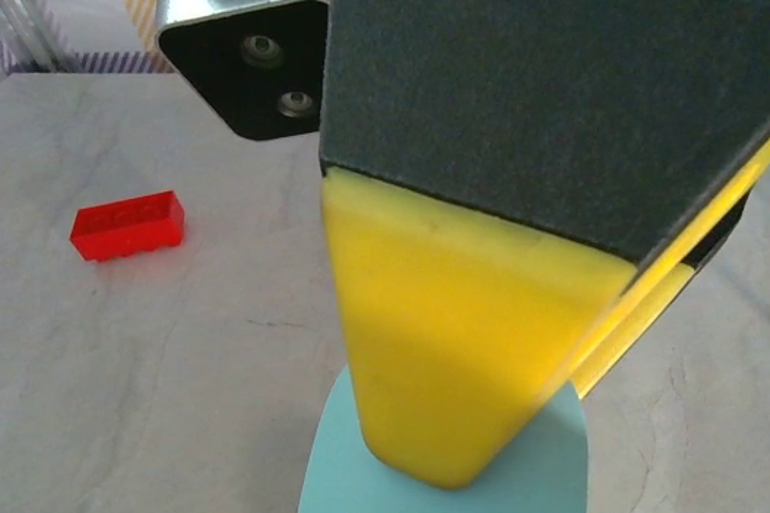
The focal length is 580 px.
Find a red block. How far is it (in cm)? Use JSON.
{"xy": [124, 228], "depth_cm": 36.2}
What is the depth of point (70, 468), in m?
0.28
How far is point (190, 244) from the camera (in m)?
0.38
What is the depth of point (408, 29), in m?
0.05
